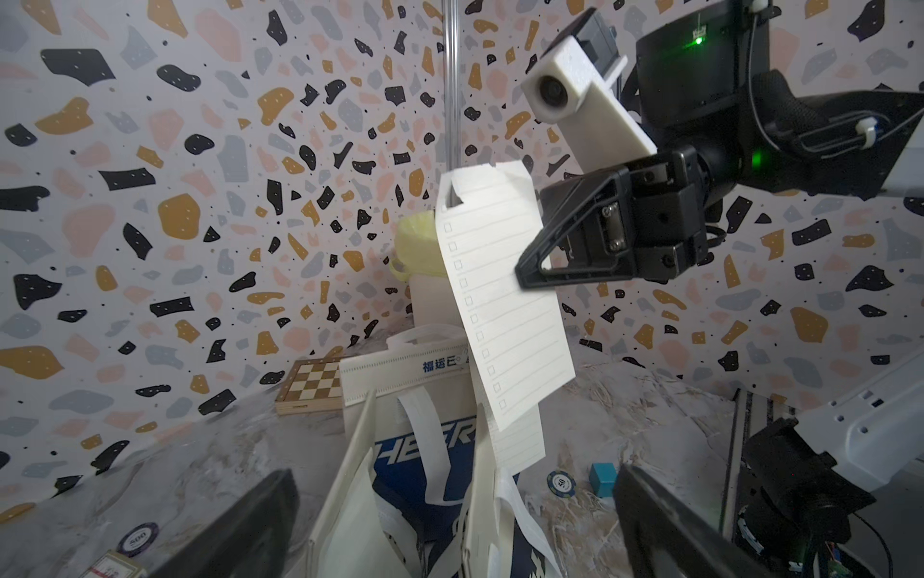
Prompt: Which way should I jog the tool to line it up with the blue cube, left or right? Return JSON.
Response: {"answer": "right"}

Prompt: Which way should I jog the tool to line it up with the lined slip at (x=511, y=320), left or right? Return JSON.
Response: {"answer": "right"}

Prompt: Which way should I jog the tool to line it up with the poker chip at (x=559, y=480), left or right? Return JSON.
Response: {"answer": "right"}

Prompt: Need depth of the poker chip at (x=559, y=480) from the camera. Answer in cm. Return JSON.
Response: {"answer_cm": 46.5}

